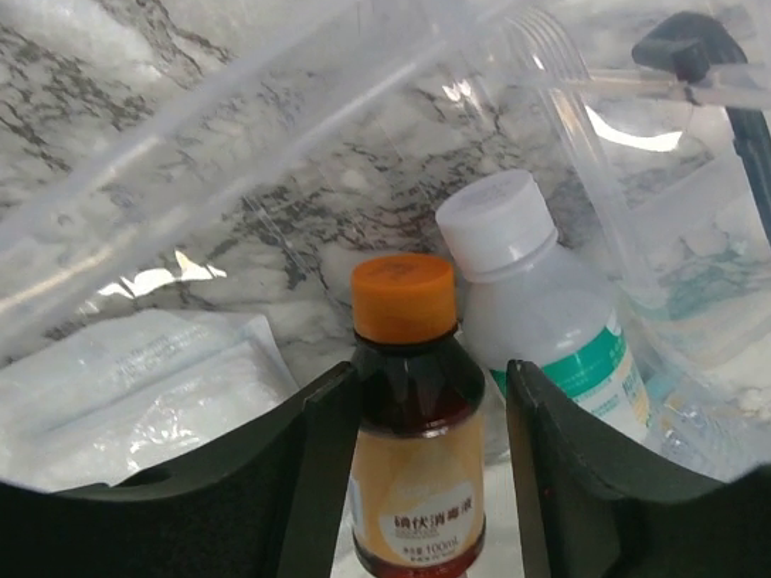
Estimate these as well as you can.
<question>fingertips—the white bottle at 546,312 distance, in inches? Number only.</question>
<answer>1.4</answer>
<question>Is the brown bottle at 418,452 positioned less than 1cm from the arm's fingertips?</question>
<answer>No.</answer>
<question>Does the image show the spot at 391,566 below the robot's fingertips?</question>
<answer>Yes.</answer>
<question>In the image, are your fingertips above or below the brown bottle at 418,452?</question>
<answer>Above.</answer>
